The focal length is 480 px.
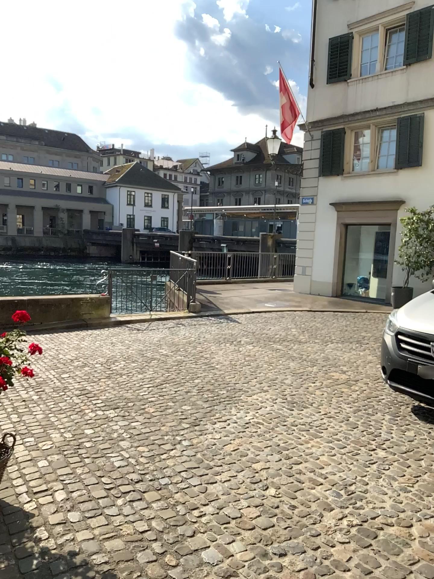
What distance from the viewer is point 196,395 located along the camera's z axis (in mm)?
4754

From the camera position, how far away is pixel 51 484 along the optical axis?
2.97 meters

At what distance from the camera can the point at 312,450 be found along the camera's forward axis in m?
3.51

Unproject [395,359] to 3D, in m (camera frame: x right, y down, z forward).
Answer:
(1.68, 0.68, 4.57)

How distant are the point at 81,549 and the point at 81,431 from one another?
1587mm

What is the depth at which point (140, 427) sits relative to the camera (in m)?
3.96

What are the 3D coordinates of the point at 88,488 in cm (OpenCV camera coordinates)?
(-78, 121, 292)

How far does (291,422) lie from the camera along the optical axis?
159 inches

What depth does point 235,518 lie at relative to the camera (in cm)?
262

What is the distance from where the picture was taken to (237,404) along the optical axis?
4480 mm

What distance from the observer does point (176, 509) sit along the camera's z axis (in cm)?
270

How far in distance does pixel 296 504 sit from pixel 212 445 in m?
0.95

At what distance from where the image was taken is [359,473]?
10.4 ft

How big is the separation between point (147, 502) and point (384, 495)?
141cm

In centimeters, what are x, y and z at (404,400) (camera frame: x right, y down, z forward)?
(180, 108, 466)
